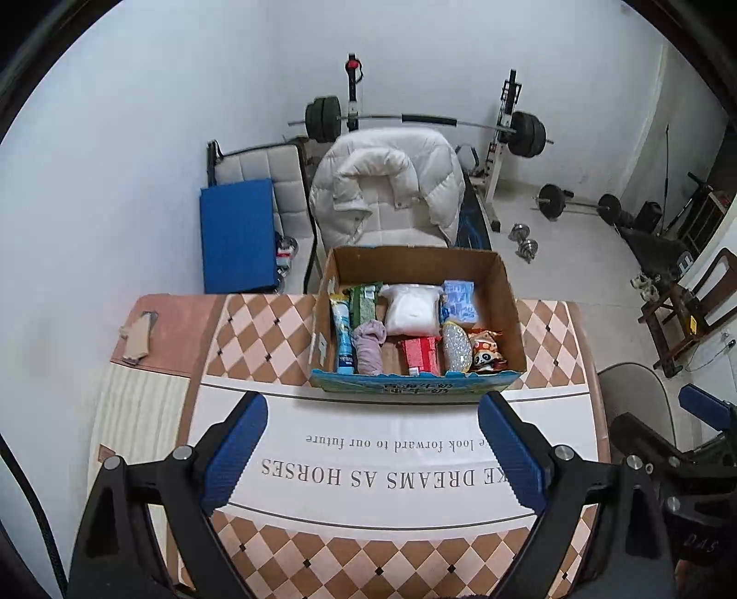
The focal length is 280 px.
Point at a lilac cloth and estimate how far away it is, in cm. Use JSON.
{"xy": [369, 348], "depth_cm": 47.7}
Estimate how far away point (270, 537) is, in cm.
34.7
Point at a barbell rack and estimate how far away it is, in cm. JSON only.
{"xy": [415, 119], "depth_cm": 139.5}
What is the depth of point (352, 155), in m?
0.875
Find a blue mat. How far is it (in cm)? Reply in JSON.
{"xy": [237, 235], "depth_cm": 95.0}
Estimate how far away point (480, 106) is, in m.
1.502
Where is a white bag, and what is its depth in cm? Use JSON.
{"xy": [412, 310], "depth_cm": 51.3}
